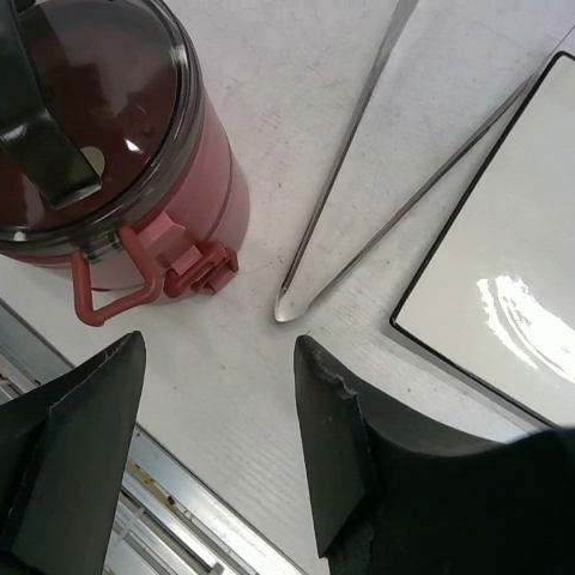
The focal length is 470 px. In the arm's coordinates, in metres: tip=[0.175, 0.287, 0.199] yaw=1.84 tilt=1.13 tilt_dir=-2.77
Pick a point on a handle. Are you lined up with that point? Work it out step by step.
Handle: at (91, 316)
Spot straight below the gripper: (283, 378)
Error right in the picture ≈ -0.063 m
Error up in the picture ≈ 0.017 m
Picture right, in the arm's axes = (cos(yaw), sin(yaw)) = (cos(1.84), sin(1.84)) = (-0.266, 0.964)
Picture up, in the arm's axes = (-sin(yaw), cos(yaw)) = (-0.964, -0.266)
Move = error right × picture right + error up × picture up = -0.063 × (-0.266, 0.964) + 0.017 × (-0.964, -0.266) = (0.000, -0.065) m
New position = tip + move = (0.175, 0.287) + (0.000, -0.065) = (0.175, 0.222) m
Distance to move = √(0.000² + (-0.065)²) = 0.065 m
Lined up (within 0.02 m)? 0.065 ≥ 0.02, so no
